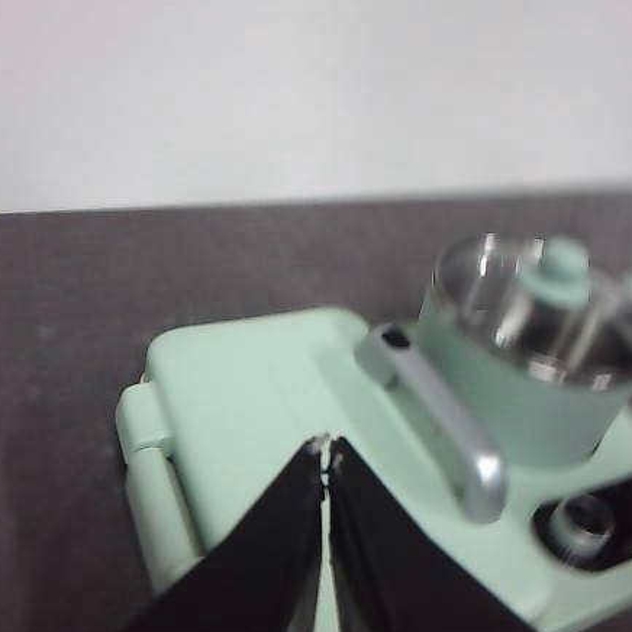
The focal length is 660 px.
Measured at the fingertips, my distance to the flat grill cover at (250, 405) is 29.3 cm.
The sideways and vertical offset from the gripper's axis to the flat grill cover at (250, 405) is 4.8 cm left and 13.3 cm down.
